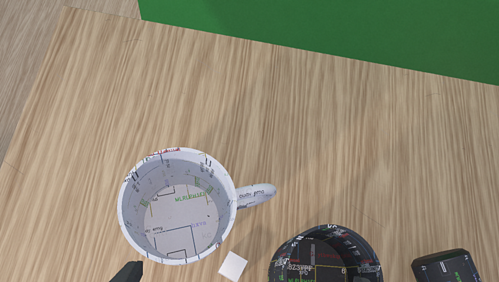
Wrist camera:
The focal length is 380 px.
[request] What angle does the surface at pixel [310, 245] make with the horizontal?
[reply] 0 deg.
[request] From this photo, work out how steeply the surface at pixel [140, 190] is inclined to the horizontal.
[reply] 86 deg.
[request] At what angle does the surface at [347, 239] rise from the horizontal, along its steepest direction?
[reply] 89 deg.
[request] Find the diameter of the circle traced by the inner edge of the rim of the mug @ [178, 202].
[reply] 3.3 in.
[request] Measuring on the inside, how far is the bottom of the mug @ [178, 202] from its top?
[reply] 3.3 in.
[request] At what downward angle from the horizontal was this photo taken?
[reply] 68 deg.
